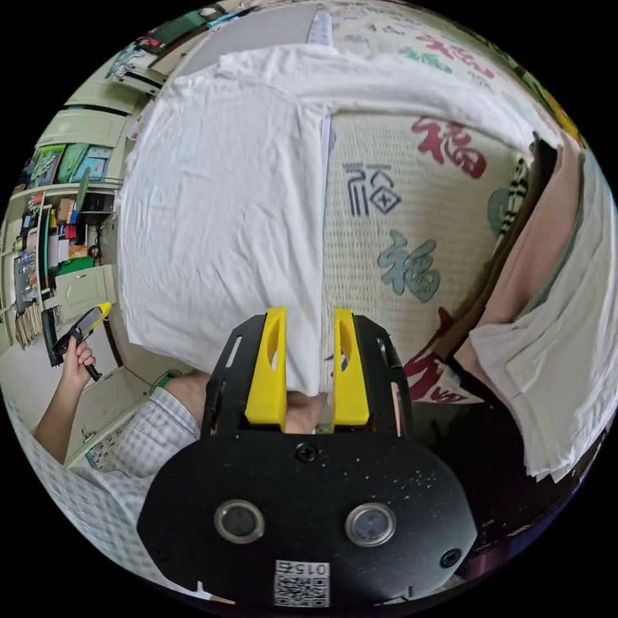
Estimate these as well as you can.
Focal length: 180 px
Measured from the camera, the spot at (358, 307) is 323 mm away.
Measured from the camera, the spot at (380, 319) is 317 mm away.
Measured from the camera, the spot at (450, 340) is 270 mm away.
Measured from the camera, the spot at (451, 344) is 266 mm away.
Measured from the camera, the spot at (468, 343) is 223 mm away.
